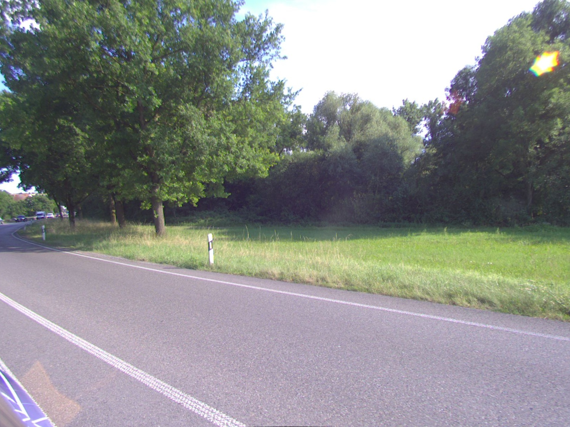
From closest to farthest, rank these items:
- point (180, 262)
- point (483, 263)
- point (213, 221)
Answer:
point (180, 262)
point (483, 263)
point (213, 221)

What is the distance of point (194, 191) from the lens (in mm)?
24904

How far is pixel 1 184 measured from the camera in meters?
35.5

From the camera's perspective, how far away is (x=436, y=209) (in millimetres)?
30840

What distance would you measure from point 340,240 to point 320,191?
14972mm

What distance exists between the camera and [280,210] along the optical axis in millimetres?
40136

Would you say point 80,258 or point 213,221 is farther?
point 213,221

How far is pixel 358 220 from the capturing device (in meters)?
33.6

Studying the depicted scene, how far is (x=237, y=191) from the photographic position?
55.0m

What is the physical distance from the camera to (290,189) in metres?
38.9

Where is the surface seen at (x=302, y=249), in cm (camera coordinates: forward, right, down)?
(1958, 97, 195)

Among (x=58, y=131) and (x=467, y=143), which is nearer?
(x=58, y=131)

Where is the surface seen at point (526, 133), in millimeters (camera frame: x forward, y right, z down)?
(27317, 18807, -6025)

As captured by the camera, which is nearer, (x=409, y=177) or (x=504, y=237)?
(x=504, y=237)

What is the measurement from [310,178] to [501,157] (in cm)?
1808

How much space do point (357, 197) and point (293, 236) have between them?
11.3 m

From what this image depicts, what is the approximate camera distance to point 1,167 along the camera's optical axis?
2829 cm

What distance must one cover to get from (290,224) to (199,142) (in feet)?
74.1

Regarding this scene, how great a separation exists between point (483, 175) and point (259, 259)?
2420 cm

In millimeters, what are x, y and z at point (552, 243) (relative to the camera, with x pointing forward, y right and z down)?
(17365, 13272, 1468)

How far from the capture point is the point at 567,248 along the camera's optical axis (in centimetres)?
1596

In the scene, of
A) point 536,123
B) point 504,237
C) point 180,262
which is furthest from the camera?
point 536,123

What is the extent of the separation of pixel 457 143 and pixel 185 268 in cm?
2839
